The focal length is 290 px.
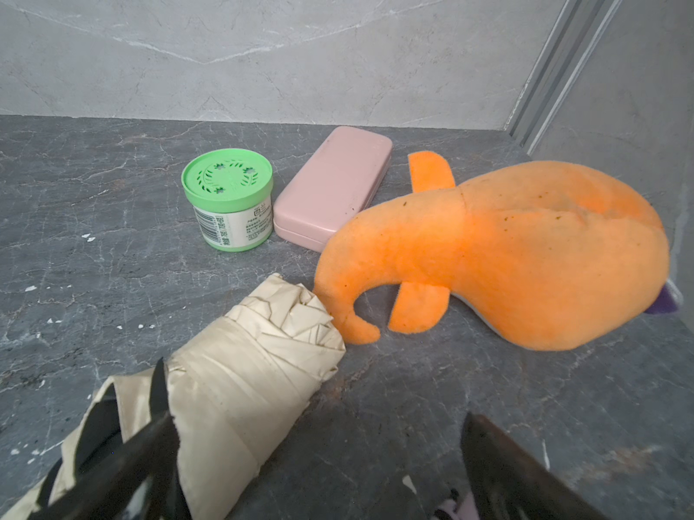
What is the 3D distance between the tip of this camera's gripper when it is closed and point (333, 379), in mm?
84

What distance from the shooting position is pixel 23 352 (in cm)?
16.4

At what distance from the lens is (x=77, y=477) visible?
9.4cm

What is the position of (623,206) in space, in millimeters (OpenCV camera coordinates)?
(144, -26, 165)

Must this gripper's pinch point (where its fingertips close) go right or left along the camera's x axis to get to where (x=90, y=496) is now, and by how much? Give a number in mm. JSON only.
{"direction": "left", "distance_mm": 48}

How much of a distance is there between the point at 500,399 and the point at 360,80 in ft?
1.188

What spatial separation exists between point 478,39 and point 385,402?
0.404 m

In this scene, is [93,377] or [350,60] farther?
[350,60]

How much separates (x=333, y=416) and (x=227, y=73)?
0.382 metres

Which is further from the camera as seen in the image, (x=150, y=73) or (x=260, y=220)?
(x=150, y=73)

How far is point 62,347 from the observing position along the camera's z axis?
168mm

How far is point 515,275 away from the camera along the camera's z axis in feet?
0.555

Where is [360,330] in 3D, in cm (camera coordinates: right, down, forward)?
(0.7, 4.1, 18.3)

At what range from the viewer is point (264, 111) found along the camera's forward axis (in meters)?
0.385

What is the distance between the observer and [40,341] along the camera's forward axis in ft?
0.554

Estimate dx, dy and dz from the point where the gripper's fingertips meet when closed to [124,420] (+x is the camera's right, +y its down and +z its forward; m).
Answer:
(-0.079, 0.007, 0.011)

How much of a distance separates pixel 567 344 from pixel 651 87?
0.326 m

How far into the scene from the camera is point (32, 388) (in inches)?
5.99

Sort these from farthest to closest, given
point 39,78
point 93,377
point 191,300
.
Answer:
point 39,78 → point 191,300 → point 93,377

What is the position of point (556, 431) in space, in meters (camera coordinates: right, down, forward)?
(0.118, 0.091, 0.175)

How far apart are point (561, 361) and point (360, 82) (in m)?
0.352

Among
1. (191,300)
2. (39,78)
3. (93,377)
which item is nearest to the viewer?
(93,377)

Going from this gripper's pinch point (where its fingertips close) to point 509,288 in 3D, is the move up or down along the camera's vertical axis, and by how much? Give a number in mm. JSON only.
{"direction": "up", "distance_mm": 36}

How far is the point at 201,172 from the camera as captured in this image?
0.211m

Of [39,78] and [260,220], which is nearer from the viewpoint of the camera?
[260,220]

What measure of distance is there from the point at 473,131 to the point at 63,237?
0.482 m

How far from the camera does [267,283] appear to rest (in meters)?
0.166
